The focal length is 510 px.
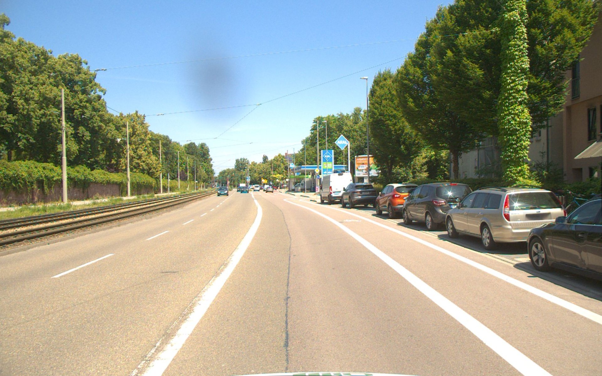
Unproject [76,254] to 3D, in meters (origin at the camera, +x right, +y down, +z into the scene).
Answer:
(-5.40, 1.56, 11.92)

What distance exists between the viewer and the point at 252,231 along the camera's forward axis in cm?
1670

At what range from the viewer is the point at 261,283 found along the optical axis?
7906 mm

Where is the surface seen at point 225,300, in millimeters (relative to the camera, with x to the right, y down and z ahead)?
(-1069, 1463, 6714)

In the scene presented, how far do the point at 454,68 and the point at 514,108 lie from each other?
3.12 m

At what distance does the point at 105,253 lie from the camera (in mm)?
11856

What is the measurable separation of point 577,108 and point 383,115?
1388cm

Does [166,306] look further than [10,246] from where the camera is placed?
No

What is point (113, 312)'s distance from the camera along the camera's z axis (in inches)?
242

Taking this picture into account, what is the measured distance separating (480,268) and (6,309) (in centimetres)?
818

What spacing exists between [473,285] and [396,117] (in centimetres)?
2956

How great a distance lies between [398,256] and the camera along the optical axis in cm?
1133

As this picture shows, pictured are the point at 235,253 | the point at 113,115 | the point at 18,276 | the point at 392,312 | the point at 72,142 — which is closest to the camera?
the point at 392,312

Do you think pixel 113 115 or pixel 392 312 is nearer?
pixel 392 312

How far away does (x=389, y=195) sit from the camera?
2414 centimetres

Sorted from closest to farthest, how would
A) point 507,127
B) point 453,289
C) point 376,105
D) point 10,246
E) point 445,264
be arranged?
point 453,289 → point 445,264 → point 10,246 → point 507,127 → point 376,105

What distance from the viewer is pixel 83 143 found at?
6161 cm

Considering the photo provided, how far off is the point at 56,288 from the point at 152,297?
6.30 ft

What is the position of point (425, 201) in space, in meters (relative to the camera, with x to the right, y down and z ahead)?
(4.28, 0.58, 18.11)

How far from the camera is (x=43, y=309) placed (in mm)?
6412

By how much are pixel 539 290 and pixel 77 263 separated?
338 inches

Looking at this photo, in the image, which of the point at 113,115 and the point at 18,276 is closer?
the point at 18,276

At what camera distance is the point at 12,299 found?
22.8 feet
